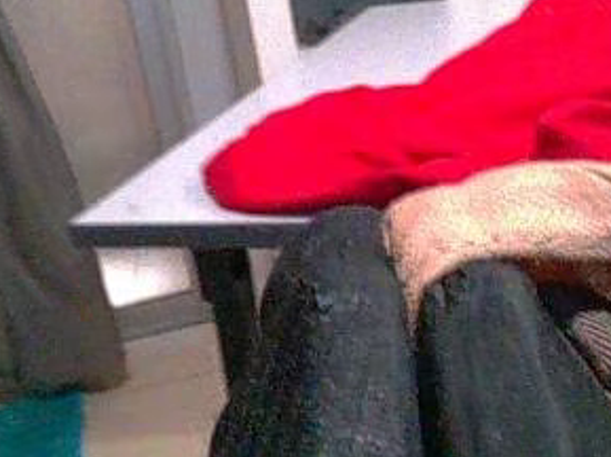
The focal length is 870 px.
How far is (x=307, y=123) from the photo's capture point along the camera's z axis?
57.0cm

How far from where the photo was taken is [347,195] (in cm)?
46.7

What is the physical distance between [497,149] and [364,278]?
1.320 ft

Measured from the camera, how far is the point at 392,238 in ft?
0.27

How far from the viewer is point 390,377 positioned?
0.07 meters

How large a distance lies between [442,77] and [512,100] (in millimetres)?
123

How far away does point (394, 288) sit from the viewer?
0.244ft

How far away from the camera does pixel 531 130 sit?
0.48m

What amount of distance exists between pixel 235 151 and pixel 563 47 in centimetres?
33.0

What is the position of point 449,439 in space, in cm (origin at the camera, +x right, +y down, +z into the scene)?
(1.0, 1.5, 6.3)

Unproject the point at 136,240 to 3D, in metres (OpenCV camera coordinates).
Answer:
(-0.102, 0.007, 0.519)

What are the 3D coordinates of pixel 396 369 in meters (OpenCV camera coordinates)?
(0.007, 0.011, 0.066)

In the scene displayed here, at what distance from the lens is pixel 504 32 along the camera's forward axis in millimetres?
789

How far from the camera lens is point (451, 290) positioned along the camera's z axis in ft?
0.24

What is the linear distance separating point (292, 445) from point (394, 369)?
0.035 feet

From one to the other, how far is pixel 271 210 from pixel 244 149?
70 mm

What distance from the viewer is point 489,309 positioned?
0.07m
